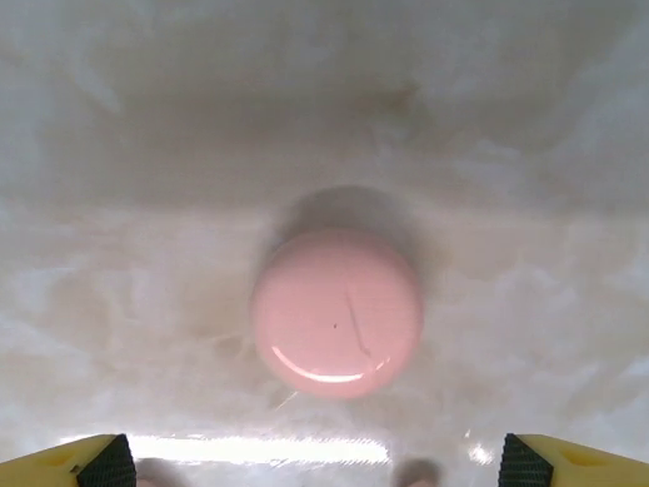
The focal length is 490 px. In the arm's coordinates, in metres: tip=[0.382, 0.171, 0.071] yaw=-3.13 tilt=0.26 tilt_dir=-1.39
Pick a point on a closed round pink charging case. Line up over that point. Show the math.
Closed round pink charging case: pixel (339, 312)
Where the gripper would land: (324, 369)
Gap right in the image: about 0.004 m
Gap up in the image: about 0.017 m
Image right, in the arm's axes = (cos(yaw), sin(yaw)) = (cos(-3.13), sin(-3.13)) = (-1.000, -0.012)
Image up, in the arm's axes = (-sin(yaw), cos(yaw)) = (0.012, -1.000)
Move = gap right * image right + gap up * image up = 0.004 * (-1.000, -0.012) + 0.017 * (0.012, -1.000) = (-0.004, -0.017) m
Target = tip + move = (0.382, 0.171) + (-0.004, -0.017) = (0.378, 0.154) m
Length of the move = sqrt((-0.004)^2 + (-0.017)^2) = 0.017 m
Lined up before moving (within 0.02 m)? 0.017 < 0.02, so yes
